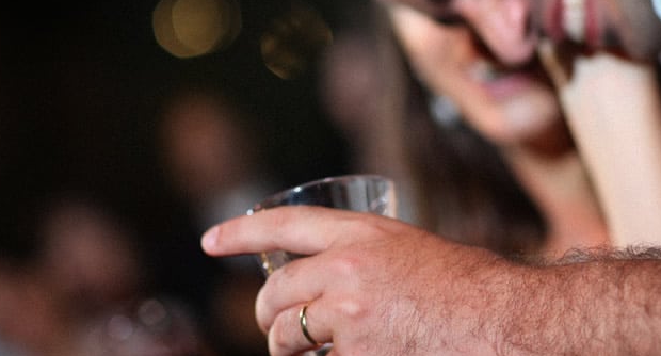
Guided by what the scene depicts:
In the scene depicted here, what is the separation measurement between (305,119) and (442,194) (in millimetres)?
2221

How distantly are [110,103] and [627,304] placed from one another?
4528 millimetres

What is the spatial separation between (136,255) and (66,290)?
384 millimetres

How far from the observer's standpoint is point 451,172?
210 centimetres

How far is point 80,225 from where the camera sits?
4009 millimetres

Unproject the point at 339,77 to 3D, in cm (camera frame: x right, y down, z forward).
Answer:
(4, -46, 366)

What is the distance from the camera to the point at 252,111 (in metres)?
4.43

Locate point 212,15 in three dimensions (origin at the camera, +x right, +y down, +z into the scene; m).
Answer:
(-0.65, -0.89, 4.42)

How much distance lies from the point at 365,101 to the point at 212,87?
1.49 metres

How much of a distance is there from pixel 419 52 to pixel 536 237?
55 cm

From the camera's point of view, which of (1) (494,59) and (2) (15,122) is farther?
(2) (15,122)

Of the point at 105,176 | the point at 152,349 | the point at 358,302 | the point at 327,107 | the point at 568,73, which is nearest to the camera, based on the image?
the point at 358,302

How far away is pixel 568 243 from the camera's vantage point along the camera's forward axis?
192 cm

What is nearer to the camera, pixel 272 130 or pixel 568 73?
pixel 568 73

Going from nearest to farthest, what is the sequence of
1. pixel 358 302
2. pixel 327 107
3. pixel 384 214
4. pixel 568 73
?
1. pixel 358 302
2. pixel 384 214
3. pixel 568 73
4. pixel 327 107

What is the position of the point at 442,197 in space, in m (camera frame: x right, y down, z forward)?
(0.29, 0.05, 2.10)

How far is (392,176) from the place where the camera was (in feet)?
7.37

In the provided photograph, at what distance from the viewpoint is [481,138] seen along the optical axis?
202cm

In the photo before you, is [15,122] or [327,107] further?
[15,122]

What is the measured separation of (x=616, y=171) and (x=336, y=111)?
7.41 ft

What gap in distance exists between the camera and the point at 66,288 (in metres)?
3.73

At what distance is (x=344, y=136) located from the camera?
3666 millimetres

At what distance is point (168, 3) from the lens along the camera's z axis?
4.46m
